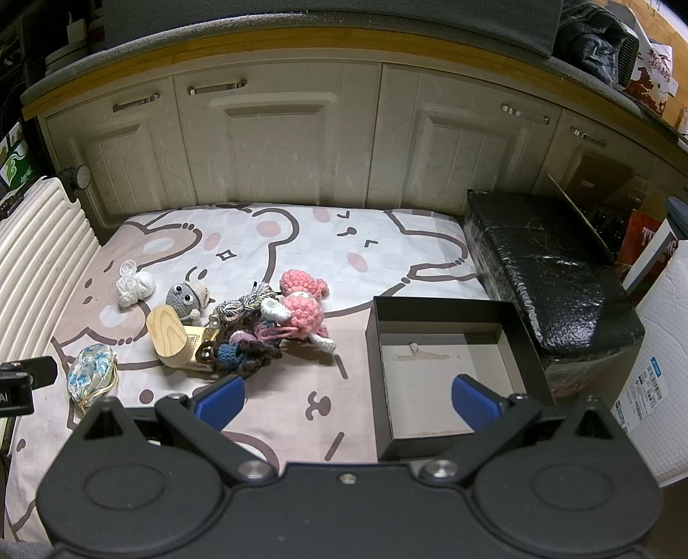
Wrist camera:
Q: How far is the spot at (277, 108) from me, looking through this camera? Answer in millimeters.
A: 453 millimeters from the camera.
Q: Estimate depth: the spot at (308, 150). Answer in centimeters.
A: Its depth is about 52.0 centimeters.
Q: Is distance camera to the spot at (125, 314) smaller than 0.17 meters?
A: No.
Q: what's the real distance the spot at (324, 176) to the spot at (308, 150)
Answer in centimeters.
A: Estimated: 6.2 centimeters.
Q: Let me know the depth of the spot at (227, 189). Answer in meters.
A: 0.572 meters or so.
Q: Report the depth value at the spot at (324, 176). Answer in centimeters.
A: Roughly 56.4 centimeters.
